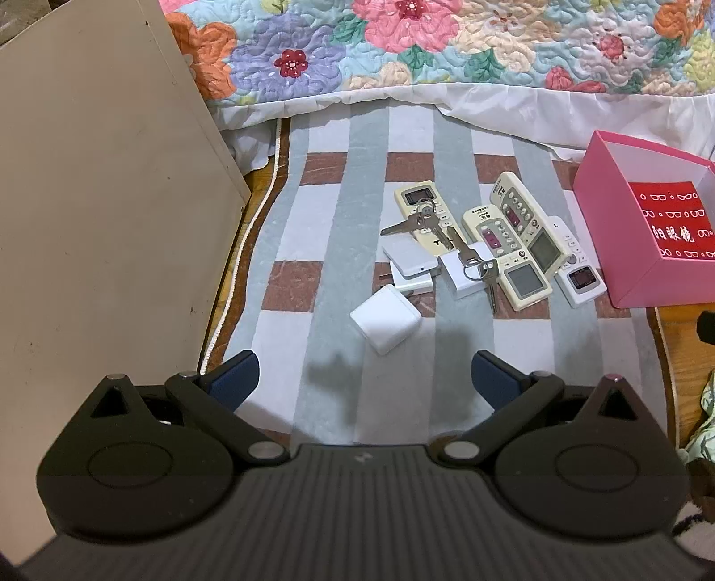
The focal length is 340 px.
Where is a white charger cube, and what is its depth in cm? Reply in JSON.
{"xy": [385, 318], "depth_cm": 32.4}
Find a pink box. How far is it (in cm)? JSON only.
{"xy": [626, 268], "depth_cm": 28.5}
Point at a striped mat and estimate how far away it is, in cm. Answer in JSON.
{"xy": [322, 215], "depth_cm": 44.9}
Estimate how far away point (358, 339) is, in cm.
34.8
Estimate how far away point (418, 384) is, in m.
0.32
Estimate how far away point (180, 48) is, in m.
0.32
